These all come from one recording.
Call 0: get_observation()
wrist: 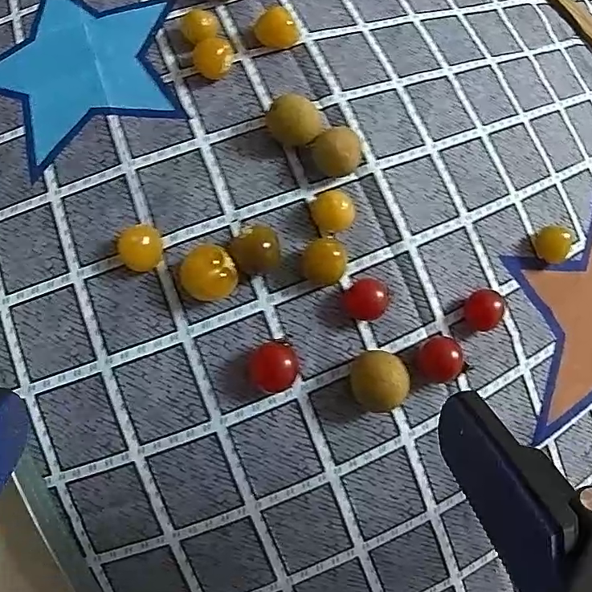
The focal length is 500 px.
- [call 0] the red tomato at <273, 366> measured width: 23 millimetres.
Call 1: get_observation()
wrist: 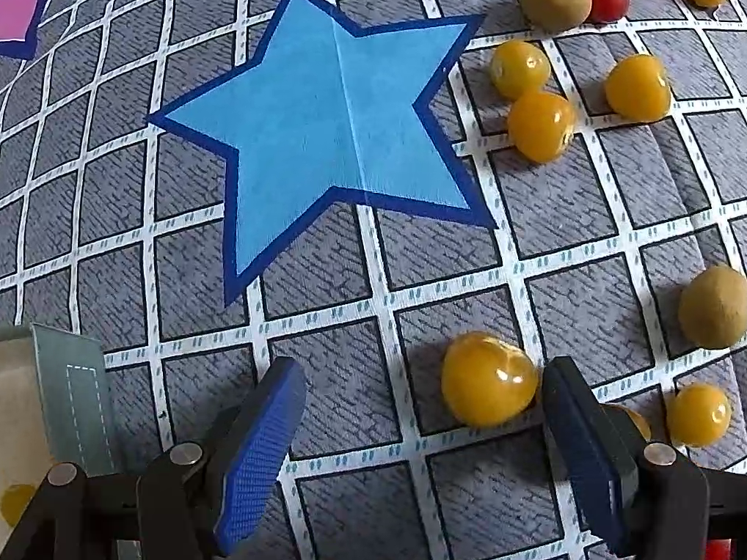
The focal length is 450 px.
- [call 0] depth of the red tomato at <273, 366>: 202 millimetres.
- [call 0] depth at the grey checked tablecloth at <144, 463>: 203 millimetres.
